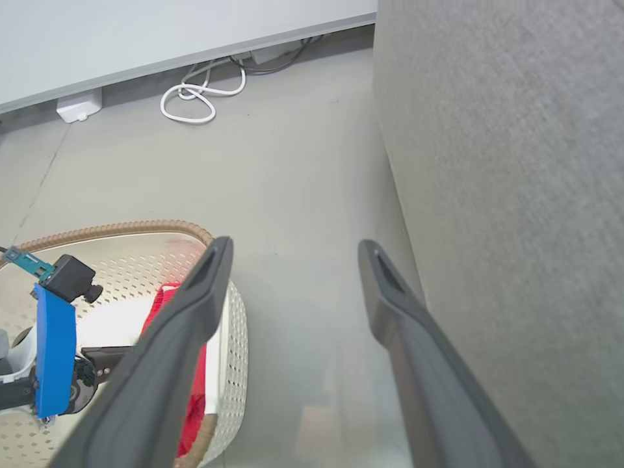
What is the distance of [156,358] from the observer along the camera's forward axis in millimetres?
62

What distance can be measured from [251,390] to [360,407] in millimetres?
125

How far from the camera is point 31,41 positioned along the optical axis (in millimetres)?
528

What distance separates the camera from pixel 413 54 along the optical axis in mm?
230

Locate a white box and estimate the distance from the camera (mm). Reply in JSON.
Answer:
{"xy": [79, 107], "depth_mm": 659}

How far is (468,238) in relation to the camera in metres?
0.170

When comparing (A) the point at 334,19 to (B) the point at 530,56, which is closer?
(B) the point at 530,56

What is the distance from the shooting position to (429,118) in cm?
21.1

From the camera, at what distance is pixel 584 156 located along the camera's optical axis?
105 mm

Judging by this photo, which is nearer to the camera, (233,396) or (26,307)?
(233,396)

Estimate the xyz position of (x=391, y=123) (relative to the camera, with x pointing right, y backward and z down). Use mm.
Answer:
(77, -310, -108)

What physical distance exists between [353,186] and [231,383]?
1.082ft

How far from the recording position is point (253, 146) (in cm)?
55.9

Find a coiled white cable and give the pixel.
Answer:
(195,98)

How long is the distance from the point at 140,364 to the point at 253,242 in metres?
0.404

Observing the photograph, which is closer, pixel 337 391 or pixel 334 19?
pixel 337 391

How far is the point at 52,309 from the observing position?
8.67 inches

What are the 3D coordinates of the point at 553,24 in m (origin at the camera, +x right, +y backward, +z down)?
(0.093, -0.119, -0.081)

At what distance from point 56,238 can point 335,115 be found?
1.501 feet
